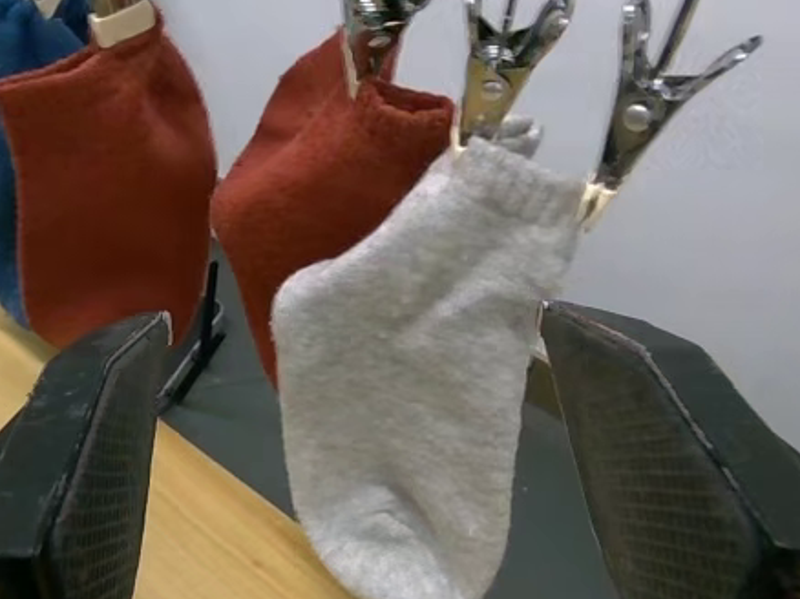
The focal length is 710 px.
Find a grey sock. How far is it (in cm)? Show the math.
Position in the image: (408, 331)
Edges: (277, 339), (521, 396)
Span in the image = √((521 − 277)² + (396 − 339)²) = 251 px
Actual span ≈ 7.6 cm
Depth = focal length × actual span ÷ span in the image = 710 × 7.6 ÷ 251 = 21.5 cm
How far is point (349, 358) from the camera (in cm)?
22.0
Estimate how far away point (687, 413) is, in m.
0.069
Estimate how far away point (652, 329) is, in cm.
8.7
